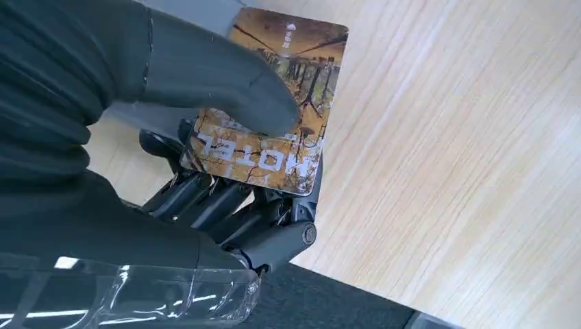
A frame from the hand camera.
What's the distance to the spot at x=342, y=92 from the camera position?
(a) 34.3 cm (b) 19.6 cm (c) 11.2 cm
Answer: (b) 19.6 cm
